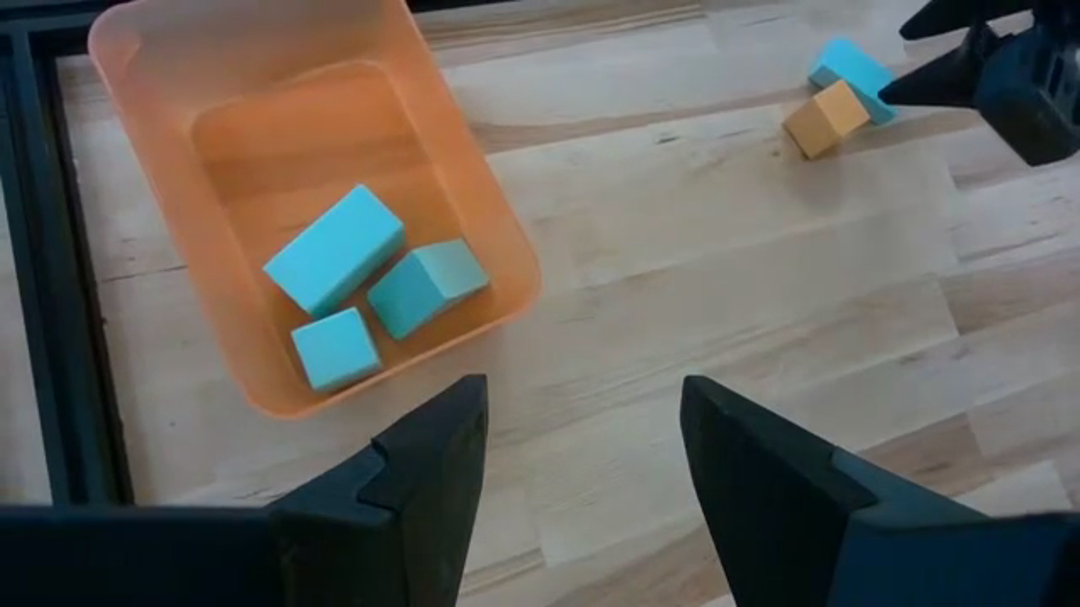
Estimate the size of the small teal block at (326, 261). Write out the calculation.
Physical size ≈ 6.0 cm
Opposite edges: (290, 296), (384, 206)
Size in the image = √((384 - 290)² + (296 - 206)²) = 130 px
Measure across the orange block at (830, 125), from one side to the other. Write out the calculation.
Physical size ≈ 3.1 cm
Opposite edges: (811, 99), (841, 140)
Size in the image = √((841 - 811)² + (140 - 99)²) = 51 px
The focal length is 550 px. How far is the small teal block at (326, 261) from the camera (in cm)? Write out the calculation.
Depth = focal length · physical size / size in the image = 550 · 6.0 / 130 = 25.4 cm
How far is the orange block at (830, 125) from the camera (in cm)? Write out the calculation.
Depth = focal length · physical size / size in the image = 550 · 3.1 / 51 = 33.4 cm
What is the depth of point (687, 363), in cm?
31.2
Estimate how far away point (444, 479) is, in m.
0.071
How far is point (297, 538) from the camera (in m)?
0.035
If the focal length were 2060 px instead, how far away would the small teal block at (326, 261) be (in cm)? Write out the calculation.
Depth = focal length · physical size / size in the image = 2060 · 6.0 / 130 = 95.1 cm
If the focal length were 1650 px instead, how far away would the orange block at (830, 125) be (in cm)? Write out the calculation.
Depth = focal length · physical size / size in the image = 1650 · 3.1 / 51 = 100.3 cm
